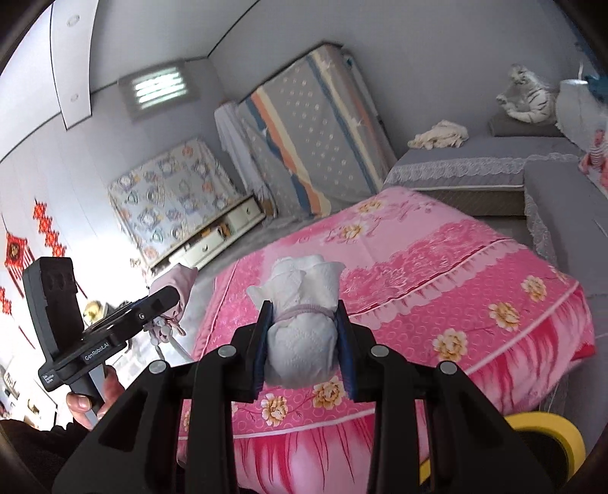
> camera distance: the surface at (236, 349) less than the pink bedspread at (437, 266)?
Yep
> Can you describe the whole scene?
A black gripper holds a bundled white cloth in front of a large pink floral cover, while a second handheld gripper on the left holds something pinkish. Grey seating with lace trim runs along the right, and patterned cloths cover furniture at the back. Red decorations hang on the pale wall at the left, and a bin with a yellow rim sits at the lower right.
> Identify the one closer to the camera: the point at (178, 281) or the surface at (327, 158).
The point at (178, 281)
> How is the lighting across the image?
Very bright and washed out on the left, more even elsewhere
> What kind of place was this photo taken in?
It was taken indoors, in a home's living area with grey seating around a cloth-covered table or bed.
